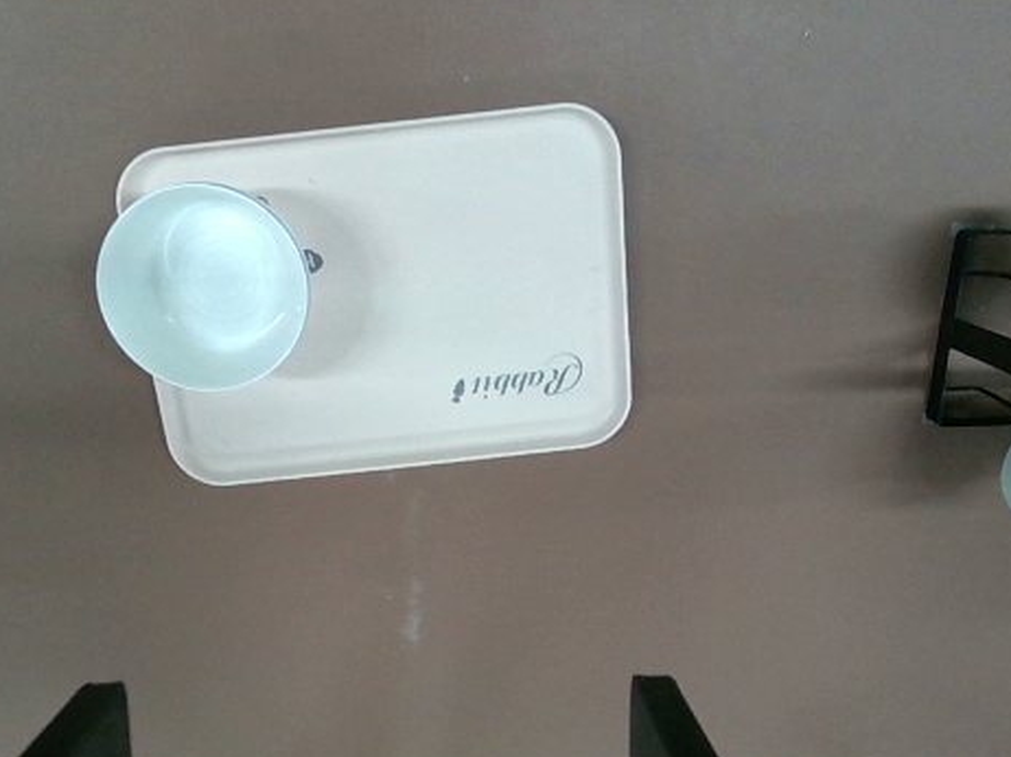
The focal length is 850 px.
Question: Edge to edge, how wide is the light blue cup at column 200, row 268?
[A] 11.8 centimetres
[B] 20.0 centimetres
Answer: A

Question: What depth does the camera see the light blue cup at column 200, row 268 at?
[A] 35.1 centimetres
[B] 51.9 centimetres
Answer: B

